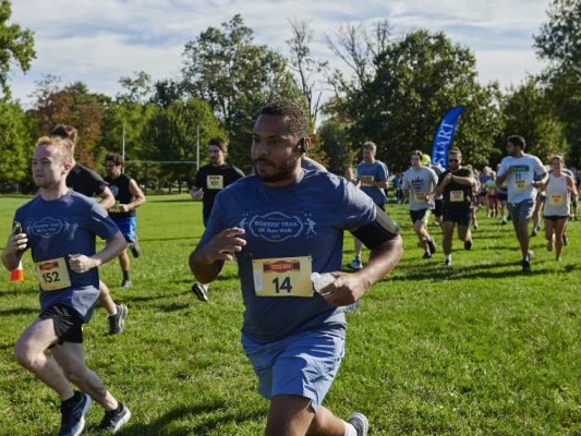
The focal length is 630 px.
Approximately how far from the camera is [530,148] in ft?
173

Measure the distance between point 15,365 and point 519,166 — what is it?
882cm

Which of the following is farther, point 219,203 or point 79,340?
point 79,340

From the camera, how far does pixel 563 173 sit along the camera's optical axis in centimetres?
1278

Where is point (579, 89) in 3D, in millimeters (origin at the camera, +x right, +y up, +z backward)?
(21696, 9623, -47893)

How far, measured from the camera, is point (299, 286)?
3.11 meters

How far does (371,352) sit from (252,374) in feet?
4.05

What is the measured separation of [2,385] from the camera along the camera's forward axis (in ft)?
17.9

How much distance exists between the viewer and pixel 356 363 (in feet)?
19.0

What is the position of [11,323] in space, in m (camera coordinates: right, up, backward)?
(-3.43, -1.29, -7.73)

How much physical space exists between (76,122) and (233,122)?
17.8 meters

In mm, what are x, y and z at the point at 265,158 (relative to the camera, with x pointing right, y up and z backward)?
(-121, 286, -3045)

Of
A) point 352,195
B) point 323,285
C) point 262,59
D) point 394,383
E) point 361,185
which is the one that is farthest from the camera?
point 262,59

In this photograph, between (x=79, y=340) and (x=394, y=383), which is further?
(x=394, y=383)

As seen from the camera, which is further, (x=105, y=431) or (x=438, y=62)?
(x=438, y=62)

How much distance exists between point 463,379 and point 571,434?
3.66 ft

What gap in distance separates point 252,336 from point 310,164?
4.70 ft

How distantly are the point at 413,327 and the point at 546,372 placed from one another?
6.01 ft

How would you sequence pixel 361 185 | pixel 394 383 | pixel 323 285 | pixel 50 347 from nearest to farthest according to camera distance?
pixel 323 285, pixel 50 347, pixel 394 383, pixel 361 185

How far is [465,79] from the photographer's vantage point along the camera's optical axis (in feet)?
152

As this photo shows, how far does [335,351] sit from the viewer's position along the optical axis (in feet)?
10.5

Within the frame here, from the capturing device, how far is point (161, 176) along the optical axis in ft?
239

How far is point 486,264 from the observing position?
39.7 ft
